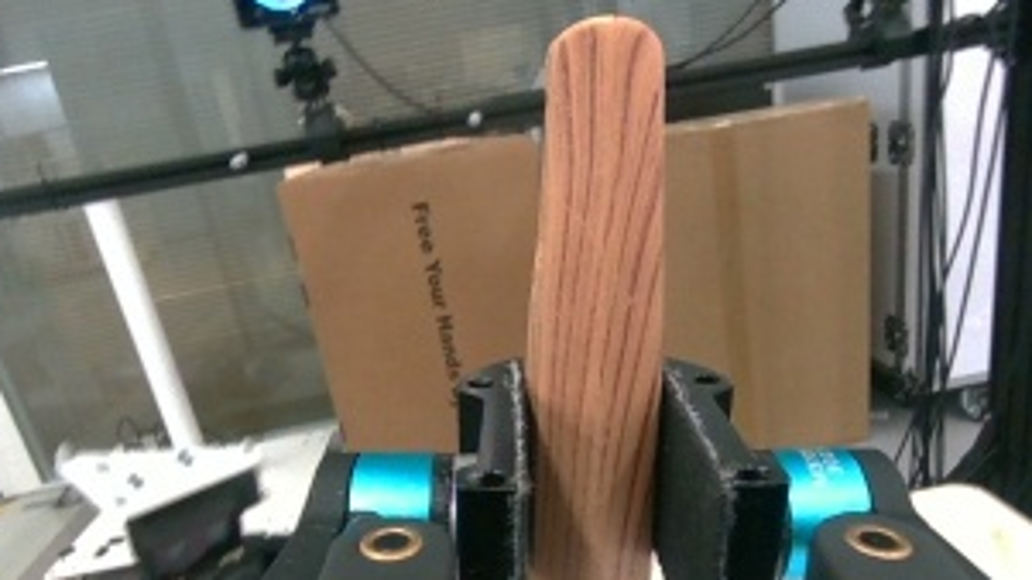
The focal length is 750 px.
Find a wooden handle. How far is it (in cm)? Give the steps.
Pixel: (594, 351)
Edges: (535, 412), (655, 415)
Apparent size = √((655 - 535)² + (415 - 412)²) = 120 px
True size ≈ 1.5 cm
Distance from the camera = focal length × true size / apparent size = 750 × 1.5 / 120 = 9.4 cm
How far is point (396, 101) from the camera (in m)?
2.312
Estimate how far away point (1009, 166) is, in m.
1.153
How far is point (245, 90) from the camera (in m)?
2.361
